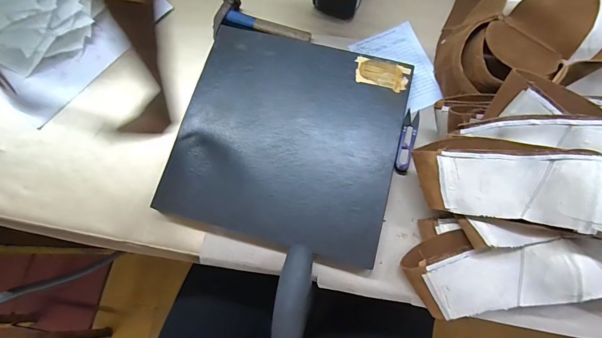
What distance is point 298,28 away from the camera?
1.757 feet

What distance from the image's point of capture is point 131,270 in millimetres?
1097

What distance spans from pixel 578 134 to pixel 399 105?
0.685 ft

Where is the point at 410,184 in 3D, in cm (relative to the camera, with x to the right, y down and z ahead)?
(15.3, 2.2, 45.9)

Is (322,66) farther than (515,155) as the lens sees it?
Yes

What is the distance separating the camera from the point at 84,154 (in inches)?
18.69

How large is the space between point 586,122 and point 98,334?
1.250 metres

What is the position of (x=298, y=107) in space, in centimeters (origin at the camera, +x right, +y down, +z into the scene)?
(-0.3, -8.8, 47.1)

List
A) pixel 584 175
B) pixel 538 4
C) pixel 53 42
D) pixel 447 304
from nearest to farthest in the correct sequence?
pixel 584 175 → pixel 447 304 → pixel 538 4 → pixel 53 42

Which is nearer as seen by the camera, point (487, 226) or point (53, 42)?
point (487, 226)

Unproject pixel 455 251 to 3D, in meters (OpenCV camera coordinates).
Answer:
(0.191, 0.101, 0.406)

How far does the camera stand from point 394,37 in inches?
20.88

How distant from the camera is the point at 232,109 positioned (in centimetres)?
47.6

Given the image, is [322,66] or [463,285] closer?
[463,285]

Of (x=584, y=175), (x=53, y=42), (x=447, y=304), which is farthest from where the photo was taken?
(x=53, y=42)

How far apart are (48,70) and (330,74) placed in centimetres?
44.2

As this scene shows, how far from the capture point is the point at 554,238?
0.379 meters

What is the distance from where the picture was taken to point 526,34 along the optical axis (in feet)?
1.468

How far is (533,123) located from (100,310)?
1240mm

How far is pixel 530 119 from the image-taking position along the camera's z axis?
1.306 ft

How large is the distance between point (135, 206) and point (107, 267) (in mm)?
779

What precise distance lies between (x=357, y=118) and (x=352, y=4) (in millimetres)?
197

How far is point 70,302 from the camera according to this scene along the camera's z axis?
104.7 cm
